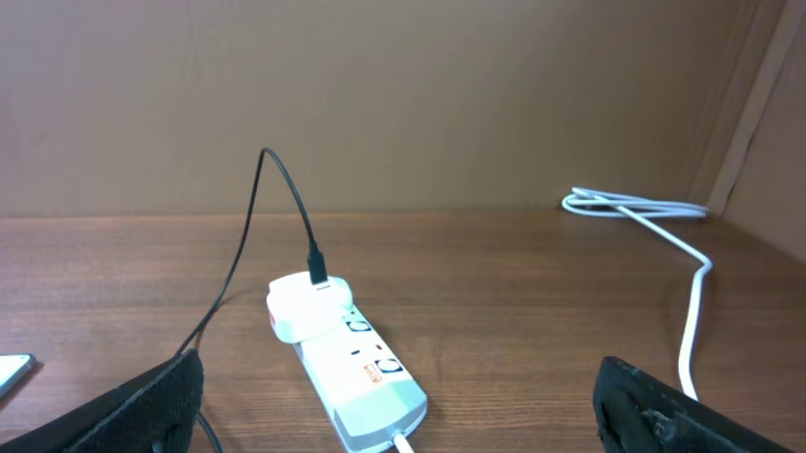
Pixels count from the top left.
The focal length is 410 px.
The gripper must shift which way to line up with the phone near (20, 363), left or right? left
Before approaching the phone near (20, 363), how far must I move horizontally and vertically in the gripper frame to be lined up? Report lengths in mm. 314 mm to the left; 172 mm down
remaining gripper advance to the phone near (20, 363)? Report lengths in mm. 183 mm
